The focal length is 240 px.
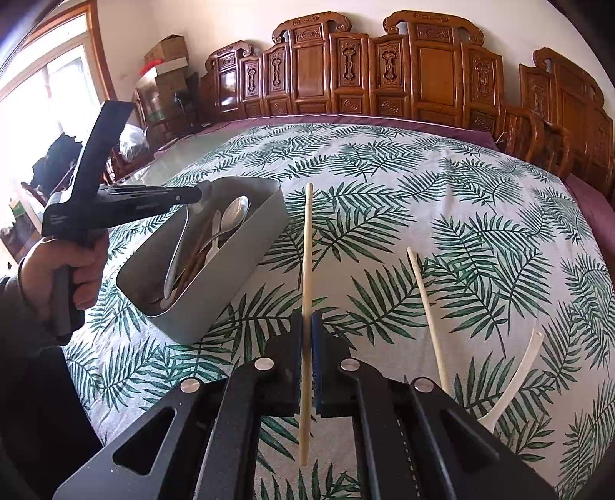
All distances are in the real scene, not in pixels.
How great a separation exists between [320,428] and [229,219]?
0.245 m

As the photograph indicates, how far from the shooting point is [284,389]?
0.234 ft

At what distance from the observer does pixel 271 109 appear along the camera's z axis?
51.73 inches

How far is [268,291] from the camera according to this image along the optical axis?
22.8cm

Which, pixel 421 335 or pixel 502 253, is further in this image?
pixel 502 253

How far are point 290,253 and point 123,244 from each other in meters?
0.342

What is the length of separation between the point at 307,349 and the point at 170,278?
0.202 m

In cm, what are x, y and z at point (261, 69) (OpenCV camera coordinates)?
(-29.9, -126.2, 117.7)

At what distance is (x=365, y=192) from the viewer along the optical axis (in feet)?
1.058

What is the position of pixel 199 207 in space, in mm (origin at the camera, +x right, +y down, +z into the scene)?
(-144, -70, 293)

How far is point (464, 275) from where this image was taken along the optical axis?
0.657ft

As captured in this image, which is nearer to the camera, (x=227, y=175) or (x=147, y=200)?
(x=147, y=200)

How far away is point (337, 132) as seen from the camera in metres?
0.530

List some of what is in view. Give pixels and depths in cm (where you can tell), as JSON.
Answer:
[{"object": "grey metal bin", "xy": [238, 277], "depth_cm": 23.0}, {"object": "white plastic spoon", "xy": [515, 377]}, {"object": "leaf cloth", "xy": [461, 200], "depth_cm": 28.3}, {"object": "long cream chopstick", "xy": [306, 269]}, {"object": "pale chopstick", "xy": [306, 292], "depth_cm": 13.4}, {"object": "leaf-print tablecloth", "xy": [441, 200], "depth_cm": 28.4}]

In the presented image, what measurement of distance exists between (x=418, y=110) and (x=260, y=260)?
1147 millimetres

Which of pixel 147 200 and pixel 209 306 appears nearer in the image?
pixel 147 200

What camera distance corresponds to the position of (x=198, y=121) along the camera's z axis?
5.232ft

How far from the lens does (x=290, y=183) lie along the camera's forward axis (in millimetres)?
370
